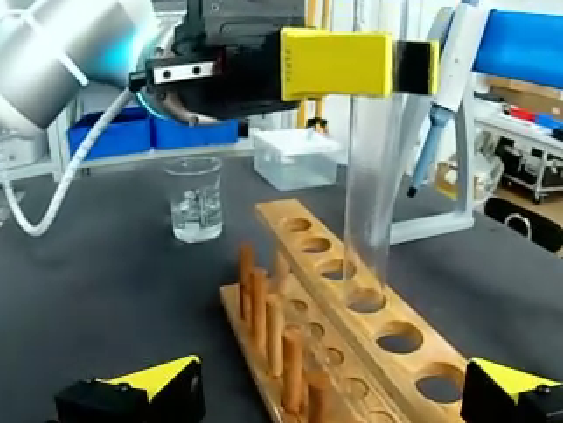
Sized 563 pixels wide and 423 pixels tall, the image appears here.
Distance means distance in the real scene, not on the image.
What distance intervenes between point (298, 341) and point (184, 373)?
0.088 metres

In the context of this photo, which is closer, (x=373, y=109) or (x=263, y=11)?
(x=373, y=109)

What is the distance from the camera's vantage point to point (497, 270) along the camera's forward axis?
1.139ft

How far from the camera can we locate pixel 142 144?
65.45 inches

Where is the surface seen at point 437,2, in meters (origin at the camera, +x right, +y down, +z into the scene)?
(1.204, -1.746, 2.478)

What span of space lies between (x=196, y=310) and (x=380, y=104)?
0.774 ft

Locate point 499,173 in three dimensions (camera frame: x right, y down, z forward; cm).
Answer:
(183.2, -34.7, 273.9)

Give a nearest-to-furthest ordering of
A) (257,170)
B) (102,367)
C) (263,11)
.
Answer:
(263,11) < (102,367) < (257,170)

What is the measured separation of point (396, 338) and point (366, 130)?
0.619 ft

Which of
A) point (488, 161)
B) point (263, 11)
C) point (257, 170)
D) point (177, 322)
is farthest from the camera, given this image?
point (488, 161)

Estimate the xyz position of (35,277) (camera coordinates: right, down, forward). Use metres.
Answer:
(-0.269, 0.064, 0.331)

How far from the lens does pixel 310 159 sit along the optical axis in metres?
0.553

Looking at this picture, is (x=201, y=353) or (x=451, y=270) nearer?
(x=201, y=353)

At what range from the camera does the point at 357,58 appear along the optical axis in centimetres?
11.1

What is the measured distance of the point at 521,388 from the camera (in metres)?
0.067

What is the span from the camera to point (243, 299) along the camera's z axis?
0.827 feet

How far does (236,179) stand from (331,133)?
6.934 ft

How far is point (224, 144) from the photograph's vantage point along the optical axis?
1.791 metres

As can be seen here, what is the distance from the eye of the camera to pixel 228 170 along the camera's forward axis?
0.645 meters

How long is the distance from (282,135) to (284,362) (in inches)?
18.80

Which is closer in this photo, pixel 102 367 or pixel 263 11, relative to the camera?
pixel 263 11

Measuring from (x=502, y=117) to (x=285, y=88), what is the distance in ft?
7.091

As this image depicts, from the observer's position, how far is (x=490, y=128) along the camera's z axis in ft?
5.903
